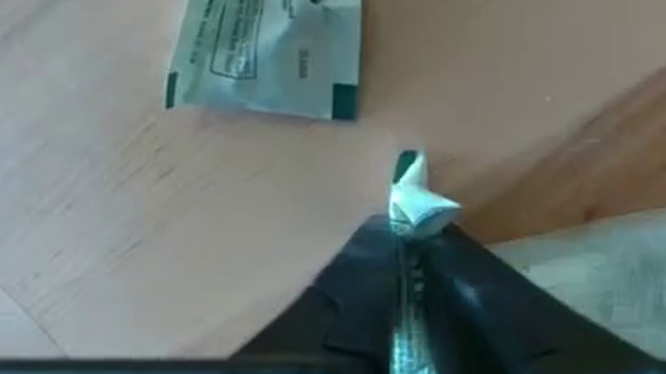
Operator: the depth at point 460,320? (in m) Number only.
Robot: 0.082
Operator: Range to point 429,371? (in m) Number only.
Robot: 0.106
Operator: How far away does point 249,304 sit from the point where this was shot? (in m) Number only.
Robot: 0.115
